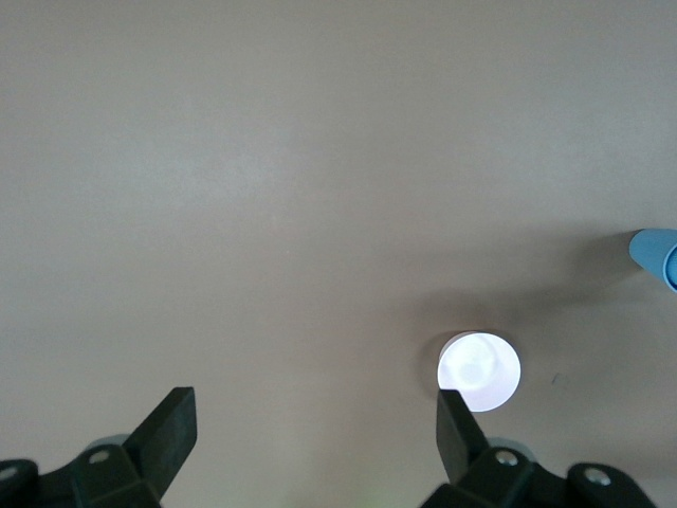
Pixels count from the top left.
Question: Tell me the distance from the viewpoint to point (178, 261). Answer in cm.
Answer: That's 61.9 cm.

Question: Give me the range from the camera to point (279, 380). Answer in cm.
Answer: About 64.1 cm.

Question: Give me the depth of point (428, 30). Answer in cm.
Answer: It's roughly 56.7 cm from the lens.

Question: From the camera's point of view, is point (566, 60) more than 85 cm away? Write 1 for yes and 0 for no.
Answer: 0

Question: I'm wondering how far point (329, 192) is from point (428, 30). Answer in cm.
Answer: The distance is about 26.3 cm.

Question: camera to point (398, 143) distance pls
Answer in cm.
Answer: Maybe 58.9 cm.

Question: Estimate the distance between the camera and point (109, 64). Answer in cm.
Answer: Approximately 58.1 cm.

